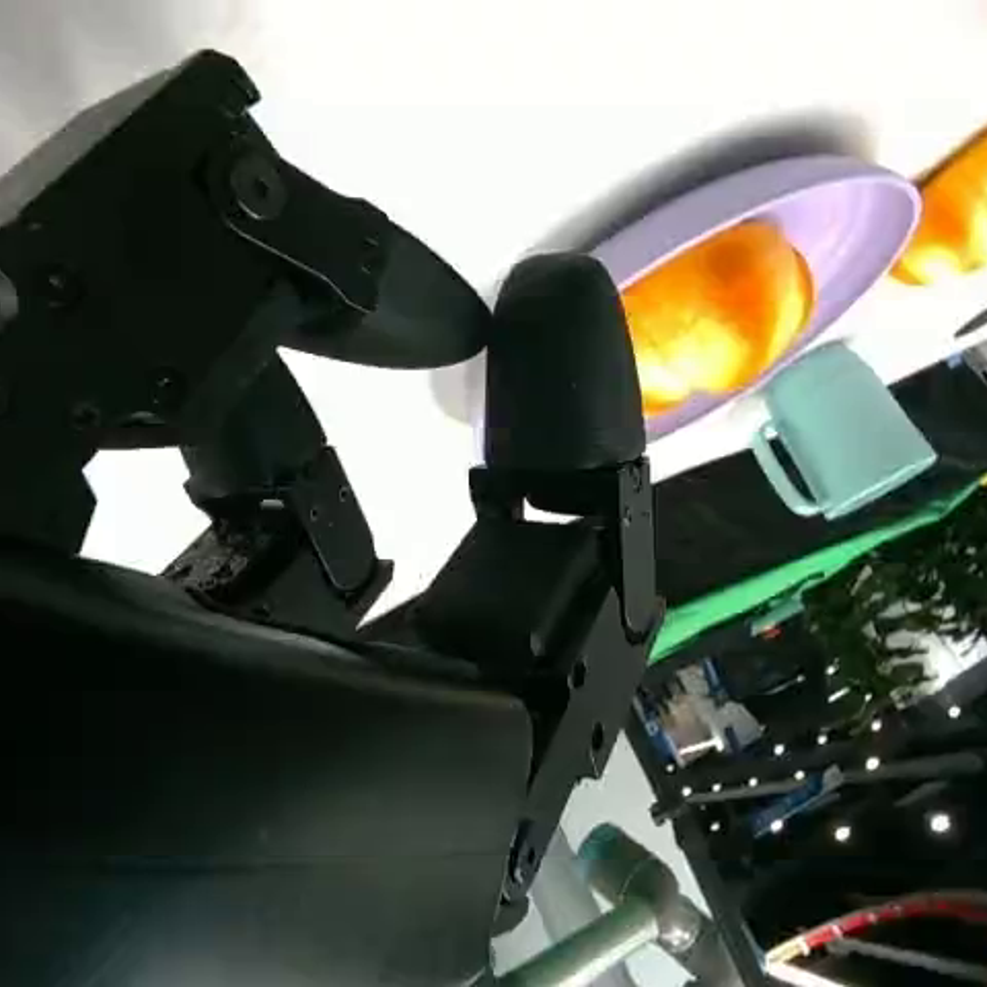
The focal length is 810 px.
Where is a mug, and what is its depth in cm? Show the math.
Pixel: (842, 426)
Endpoints: (767, 477), (891, 394)
Size in pixels = sqrt((891 - 767)**2 + (477 - 394)**2) = 149 px
Physical size ~ 9.6 cm
Depth = focal length * physical size / size in pixels = 810 * 9.6 / 149 = 52.2 cm
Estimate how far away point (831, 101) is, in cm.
25.6
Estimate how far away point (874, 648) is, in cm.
409.9
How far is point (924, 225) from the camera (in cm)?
34.5
